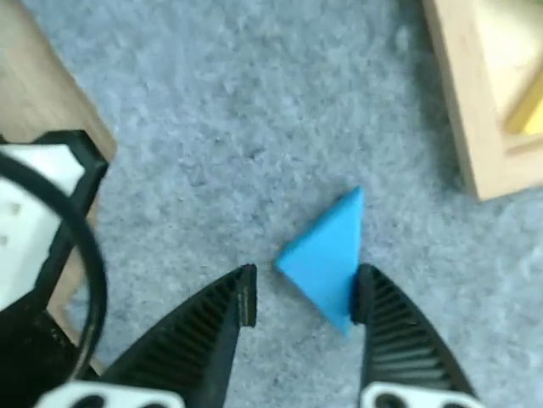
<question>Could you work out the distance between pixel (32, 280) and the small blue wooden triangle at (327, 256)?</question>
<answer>8.9 centimetres.</answer>
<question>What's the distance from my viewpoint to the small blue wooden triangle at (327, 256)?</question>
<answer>11.1 centimetres.</answer>
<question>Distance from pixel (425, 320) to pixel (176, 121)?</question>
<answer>8.4 centimetres.</answer>
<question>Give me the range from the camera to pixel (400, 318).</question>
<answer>9.5 centimetres.</answer>
